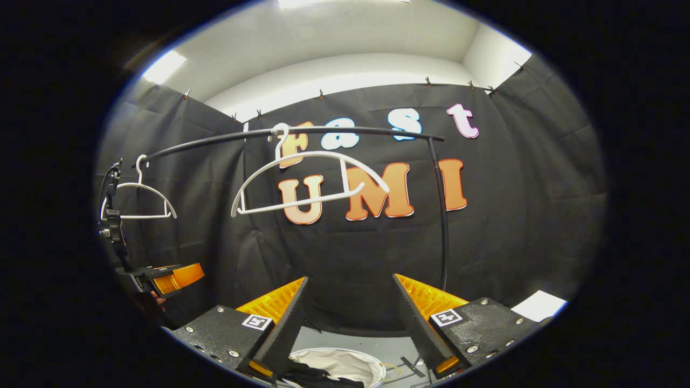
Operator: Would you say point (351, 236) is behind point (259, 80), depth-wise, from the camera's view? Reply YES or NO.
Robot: NO
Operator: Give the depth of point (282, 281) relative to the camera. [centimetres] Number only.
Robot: 98.7
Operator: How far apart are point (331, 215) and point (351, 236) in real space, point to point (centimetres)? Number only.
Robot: 17.7
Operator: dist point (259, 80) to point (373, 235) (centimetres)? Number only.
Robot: 202.9
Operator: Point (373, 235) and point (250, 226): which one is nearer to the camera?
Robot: point (373, 235)
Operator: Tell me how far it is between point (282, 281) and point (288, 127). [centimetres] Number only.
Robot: 109.0
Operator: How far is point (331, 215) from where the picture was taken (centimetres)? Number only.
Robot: 97.6
